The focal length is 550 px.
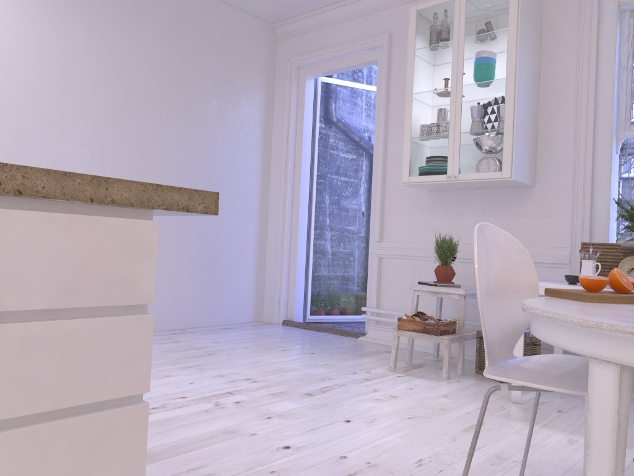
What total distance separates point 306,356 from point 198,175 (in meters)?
1.96

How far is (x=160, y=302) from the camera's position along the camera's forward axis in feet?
14.9

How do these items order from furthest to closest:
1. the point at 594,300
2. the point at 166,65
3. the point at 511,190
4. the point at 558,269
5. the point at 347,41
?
the point at 347,41 → the point at 166,65 → the point at 511,190 → the point at 558,269 → the point at 594,300

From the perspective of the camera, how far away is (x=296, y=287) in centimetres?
523

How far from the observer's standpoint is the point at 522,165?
356 centimetres

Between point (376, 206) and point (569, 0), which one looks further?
point (376, 206)

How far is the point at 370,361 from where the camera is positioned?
3697 mm

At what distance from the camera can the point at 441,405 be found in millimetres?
2705

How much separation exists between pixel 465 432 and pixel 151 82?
356 centimetres

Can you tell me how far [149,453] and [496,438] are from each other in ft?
4.48

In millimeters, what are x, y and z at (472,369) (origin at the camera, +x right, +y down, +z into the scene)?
(1020, 862, 3596)

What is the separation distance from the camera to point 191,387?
283 centimetres

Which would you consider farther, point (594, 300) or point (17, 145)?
point (17, 145)

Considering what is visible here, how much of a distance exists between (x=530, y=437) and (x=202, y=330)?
134 inches

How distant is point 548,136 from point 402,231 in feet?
4.24

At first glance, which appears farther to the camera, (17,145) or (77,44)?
(77,44)

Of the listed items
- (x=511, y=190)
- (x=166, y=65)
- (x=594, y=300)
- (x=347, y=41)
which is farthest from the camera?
(x=347, y=41)

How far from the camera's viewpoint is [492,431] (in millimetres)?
2341

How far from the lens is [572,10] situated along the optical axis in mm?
3637

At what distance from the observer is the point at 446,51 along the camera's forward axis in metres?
3.79

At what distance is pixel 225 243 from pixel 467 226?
219 cm

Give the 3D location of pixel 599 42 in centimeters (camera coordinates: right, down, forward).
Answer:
(183, -126, 355)

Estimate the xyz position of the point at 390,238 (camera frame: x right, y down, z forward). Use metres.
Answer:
(0.60, 0.00, 4.49)
